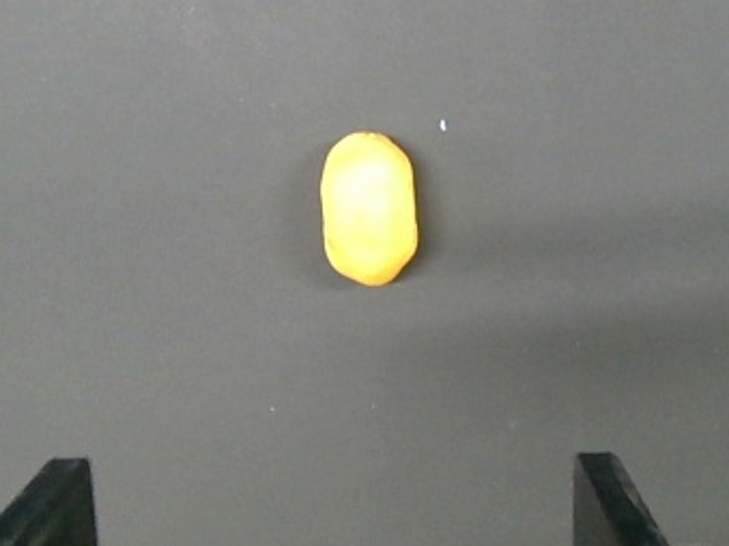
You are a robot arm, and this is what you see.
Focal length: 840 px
**Question:** Would the gripper still be short of the potato after advancing 40 centimeters in the direction it points? Yes or no?
**Answer:** no

**Question:** Determine whether the gripper is lined up with the potato to a tolerance of 4 centimeters. Yes or no?
**Answer:** yes

